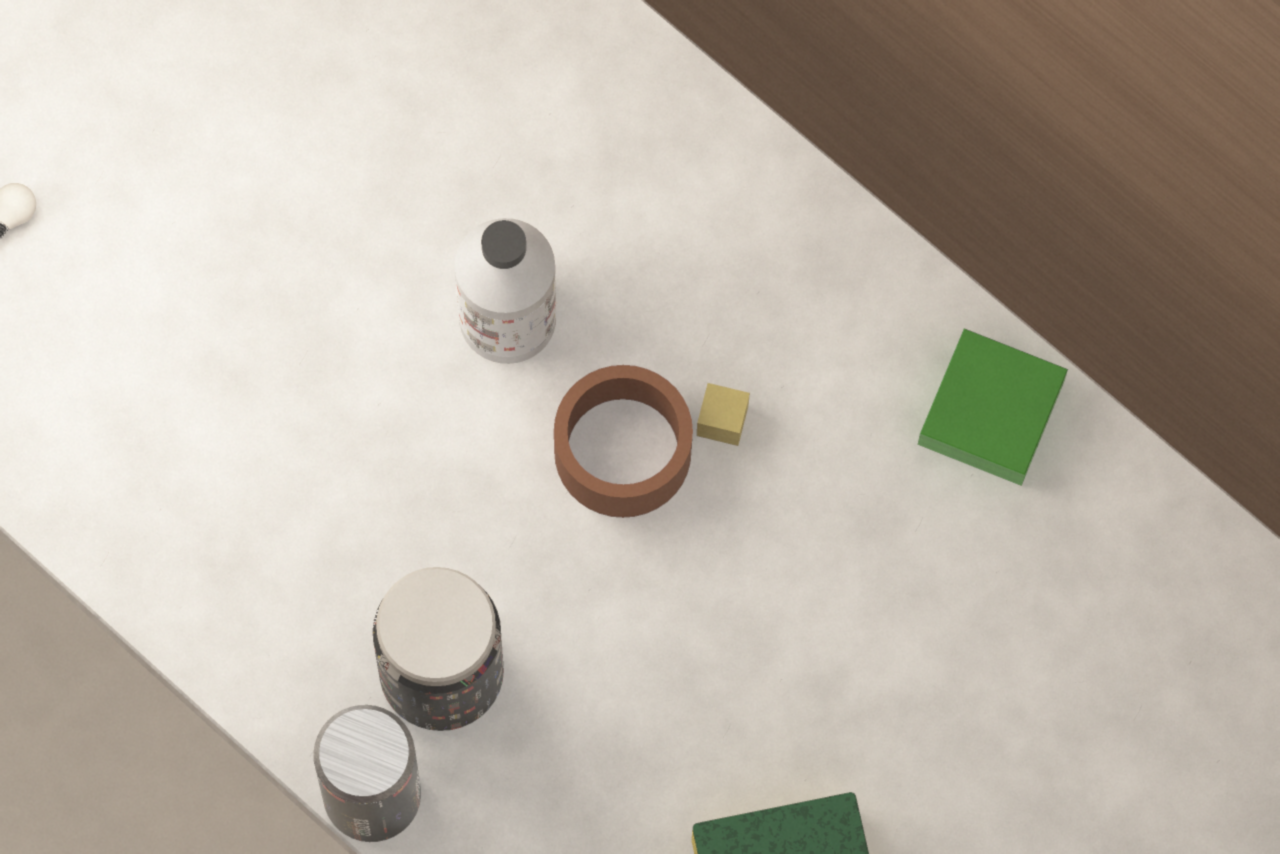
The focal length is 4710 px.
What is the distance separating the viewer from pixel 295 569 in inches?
126.60

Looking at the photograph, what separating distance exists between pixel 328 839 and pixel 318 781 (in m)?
0.99

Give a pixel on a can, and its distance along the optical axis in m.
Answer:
[367,773], 3.048 m

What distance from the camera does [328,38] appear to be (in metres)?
3.33

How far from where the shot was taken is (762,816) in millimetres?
3125

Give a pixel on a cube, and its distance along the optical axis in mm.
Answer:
[722, 414], 3221 mm

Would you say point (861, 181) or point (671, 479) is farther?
point (861, 181)

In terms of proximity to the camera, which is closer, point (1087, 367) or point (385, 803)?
point (385, 803)

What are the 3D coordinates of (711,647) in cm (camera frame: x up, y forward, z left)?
(-15.0, 320.2, -4.9)

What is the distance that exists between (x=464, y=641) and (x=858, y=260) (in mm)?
429

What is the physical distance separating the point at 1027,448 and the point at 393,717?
48.6 centimetres

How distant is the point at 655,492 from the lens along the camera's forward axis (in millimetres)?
3191

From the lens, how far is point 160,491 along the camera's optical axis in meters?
3.23

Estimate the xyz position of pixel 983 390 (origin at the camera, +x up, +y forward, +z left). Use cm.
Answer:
(2.5, 323.1, -23.6)

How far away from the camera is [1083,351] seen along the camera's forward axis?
3.78 m

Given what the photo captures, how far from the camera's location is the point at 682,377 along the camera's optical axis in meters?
3.26

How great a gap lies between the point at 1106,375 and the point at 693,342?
614mm

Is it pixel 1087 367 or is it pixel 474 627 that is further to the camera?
pixel 1087 367

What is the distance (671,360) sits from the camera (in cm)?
326.4
